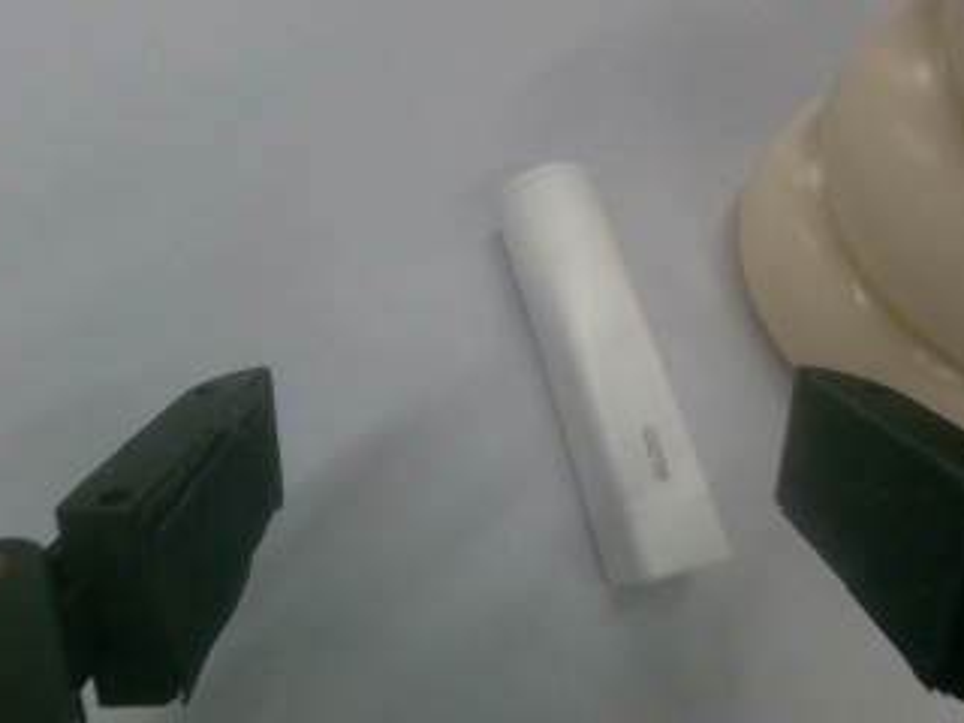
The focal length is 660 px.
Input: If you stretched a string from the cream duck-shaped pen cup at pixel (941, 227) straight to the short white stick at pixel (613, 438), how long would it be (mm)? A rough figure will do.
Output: 68
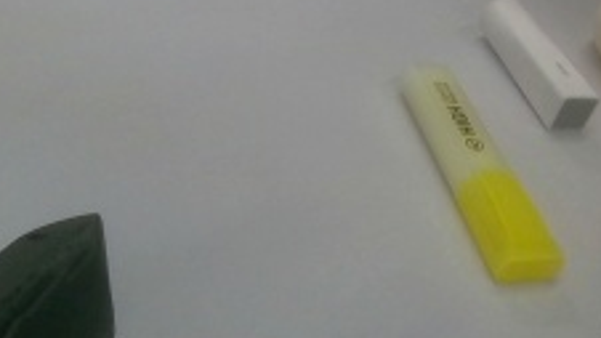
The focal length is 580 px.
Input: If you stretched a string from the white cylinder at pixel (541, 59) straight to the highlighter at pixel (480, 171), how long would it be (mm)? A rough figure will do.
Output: 92
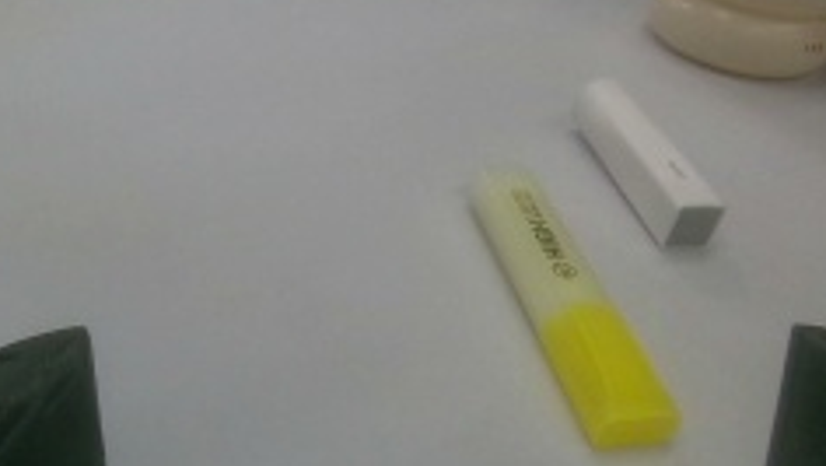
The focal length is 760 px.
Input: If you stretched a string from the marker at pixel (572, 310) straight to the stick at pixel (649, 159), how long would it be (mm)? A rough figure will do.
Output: 94
